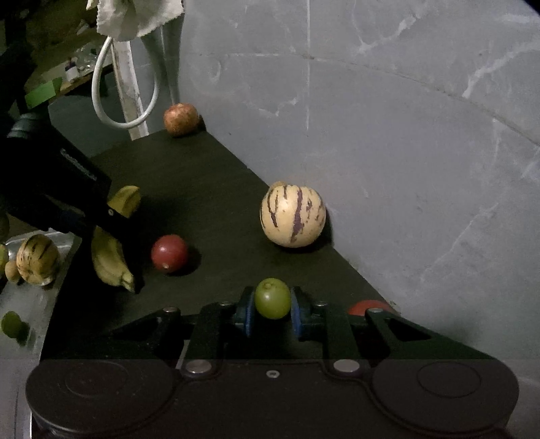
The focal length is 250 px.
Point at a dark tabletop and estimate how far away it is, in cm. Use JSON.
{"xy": [209, 189], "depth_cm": 27.8}
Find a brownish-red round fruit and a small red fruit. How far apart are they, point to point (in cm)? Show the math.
Brownish-red round fruit: pixel (181, 119), depth ≈ 37.4 cm
Small red fruit: pixel (169, 253), depth ≈ 17.8 cm
Difference across the image ≈ 22.0 cm
Depth difference = 37.4 - 17.8 = 19.6 cm
Total distance = √(difference across the image² + depth difference²) = √(22.0² + 19.6²) = 29.5 cm
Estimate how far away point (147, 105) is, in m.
0.592
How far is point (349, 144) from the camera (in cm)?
15.3
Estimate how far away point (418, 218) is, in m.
0.127
